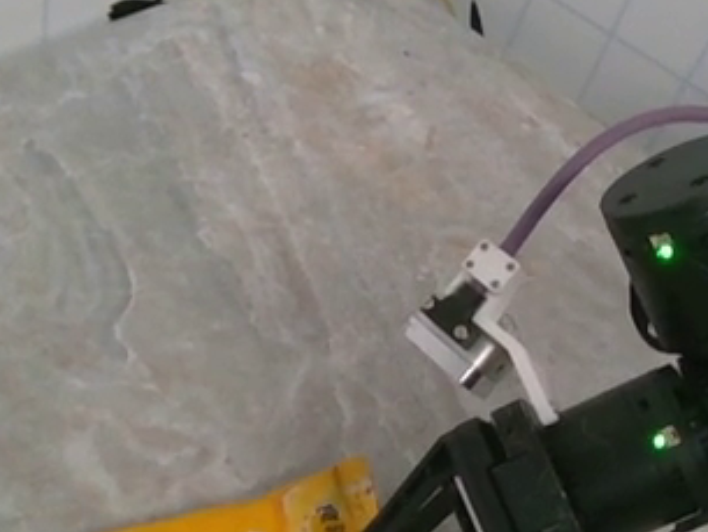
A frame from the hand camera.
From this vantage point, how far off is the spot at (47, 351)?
Around 44.4 cm.
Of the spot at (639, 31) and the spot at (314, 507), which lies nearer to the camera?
The spot at (314, 507).
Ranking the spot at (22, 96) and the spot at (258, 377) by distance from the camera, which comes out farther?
The spot at (22, 96).
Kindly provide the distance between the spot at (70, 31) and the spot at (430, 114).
Around 24.5 cm.
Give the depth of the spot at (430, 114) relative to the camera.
Around 63.8 cm.
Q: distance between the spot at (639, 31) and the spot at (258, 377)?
Around 42.9 cm.
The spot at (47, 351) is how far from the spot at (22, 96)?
Around 19.4 cm.
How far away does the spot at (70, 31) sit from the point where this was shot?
Around 62.3 cm.
